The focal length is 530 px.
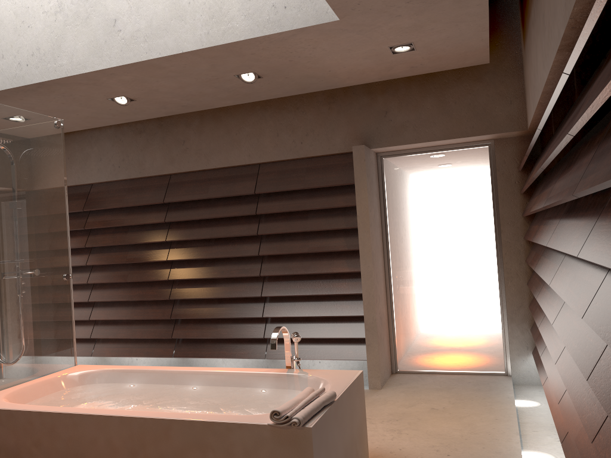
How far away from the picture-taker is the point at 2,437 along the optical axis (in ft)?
8.79

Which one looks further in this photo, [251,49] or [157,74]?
[157,74]

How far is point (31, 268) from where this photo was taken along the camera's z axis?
3.34m

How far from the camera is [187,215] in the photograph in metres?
5.11

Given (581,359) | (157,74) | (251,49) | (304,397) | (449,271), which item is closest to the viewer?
(581,359)

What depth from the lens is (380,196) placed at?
15.7 feet

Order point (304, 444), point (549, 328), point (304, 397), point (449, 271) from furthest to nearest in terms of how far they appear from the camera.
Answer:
point (449, 271) > point (549, 328) > point (304, 397) > point (304, 444)

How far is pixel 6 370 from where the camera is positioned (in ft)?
10.2

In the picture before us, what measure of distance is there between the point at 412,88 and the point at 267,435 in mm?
3218

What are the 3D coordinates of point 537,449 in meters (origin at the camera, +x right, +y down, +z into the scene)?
(1.37, 1.30, 3.12)

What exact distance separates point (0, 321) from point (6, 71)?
1904mm

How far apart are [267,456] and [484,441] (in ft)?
5.12

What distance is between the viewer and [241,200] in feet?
16.3

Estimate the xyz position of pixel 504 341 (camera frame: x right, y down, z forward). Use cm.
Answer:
(168, 95, 448)

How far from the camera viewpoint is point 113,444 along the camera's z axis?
2.45 meters

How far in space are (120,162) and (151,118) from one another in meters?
0.71

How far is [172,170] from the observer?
17.2 feet

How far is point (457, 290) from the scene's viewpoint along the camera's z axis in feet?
15.1

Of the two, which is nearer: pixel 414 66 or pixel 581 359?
pixel 581 359

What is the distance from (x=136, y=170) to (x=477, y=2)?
3677mm

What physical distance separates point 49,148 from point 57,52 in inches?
28.2

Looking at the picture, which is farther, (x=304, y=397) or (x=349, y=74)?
(x=349, y=74)

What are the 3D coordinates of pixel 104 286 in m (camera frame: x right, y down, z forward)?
(-2.10, 0.60, 5.51)
